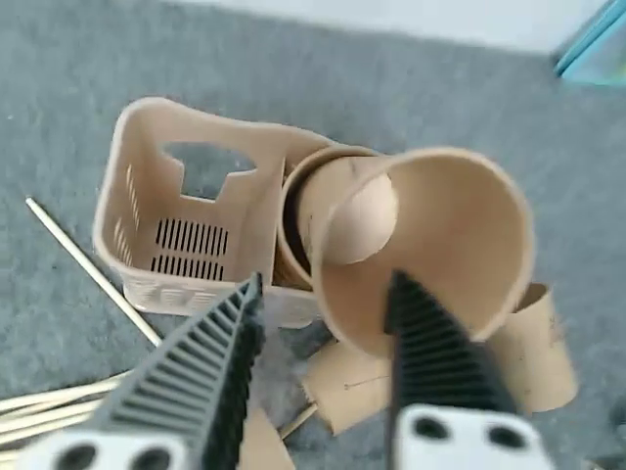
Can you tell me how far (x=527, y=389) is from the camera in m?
0.325

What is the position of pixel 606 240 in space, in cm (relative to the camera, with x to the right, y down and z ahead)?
(28.3, 0.7, 41.8)

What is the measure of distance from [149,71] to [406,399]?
0.297 metres

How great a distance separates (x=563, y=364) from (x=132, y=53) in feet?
1.213

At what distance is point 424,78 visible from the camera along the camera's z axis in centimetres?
37.5

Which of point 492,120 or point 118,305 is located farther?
point 492,120

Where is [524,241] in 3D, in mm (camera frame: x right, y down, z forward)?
(79, 3, 161)

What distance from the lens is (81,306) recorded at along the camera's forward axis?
27.9 centimetres

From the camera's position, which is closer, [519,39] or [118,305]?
[118,305]

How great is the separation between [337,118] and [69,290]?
0.223m

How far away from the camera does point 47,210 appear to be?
0.283 m

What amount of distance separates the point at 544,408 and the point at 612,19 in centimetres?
33.4

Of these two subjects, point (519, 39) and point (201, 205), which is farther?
point (519, 39)

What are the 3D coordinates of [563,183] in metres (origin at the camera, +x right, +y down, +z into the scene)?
(0.238, -0.045, 0.409)

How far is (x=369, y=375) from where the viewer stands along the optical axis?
0.261m

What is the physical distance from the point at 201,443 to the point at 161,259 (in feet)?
0.750

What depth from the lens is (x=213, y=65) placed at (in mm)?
325

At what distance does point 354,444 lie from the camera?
320 millimetres

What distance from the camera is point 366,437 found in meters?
0.323

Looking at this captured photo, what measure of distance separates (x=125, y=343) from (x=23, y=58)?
0.197 m

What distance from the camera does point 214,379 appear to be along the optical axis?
0.092 m
